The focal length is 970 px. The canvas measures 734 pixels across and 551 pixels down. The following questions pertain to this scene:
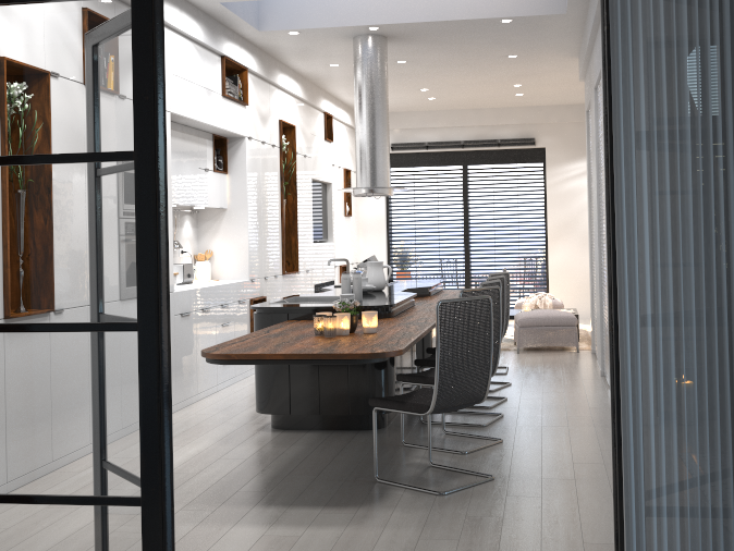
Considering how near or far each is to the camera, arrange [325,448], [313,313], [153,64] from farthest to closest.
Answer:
[313,313], [325,448], [153,64]

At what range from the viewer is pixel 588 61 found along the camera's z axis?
9.59 metres

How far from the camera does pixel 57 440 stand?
2.99 meters

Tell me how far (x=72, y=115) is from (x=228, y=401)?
5.51 metres

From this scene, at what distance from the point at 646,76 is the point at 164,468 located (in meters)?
1.76

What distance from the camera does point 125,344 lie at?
2938 millimetres

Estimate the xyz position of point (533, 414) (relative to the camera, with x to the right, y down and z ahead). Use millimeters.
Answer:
(1242, 1036, 7248)

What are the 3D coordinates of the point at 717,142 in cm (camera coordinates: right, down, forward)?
(87, -33, 235)

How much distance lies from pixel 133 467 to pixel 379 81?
6984 millimetres

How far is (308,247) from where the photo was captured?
39.9ft

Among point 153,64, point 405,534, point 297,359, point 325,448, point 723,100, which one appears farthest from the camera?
point 325,448

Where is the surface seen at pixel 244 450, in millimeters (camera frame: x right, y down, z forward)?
(-787, 1122, 6306)

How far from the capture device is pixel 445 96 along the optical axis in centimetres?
1369

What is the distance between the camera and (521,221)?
15.3m

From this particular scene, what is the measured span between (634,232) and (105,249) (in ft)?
5.11

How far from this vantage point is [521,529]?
4454 mm

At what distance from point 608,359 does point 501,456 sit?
2.84 metres

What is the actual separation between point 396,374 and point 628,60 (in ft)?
15.3

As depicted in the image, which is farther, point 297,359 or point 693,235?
point 297,359

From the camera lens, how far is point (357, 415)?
6821 mm

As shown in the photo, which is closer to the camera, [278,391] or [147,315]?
[147,315]

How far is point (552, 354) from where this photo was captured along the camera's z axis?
35.3 ft

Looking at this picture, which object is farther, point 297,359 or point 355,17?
point 355,17
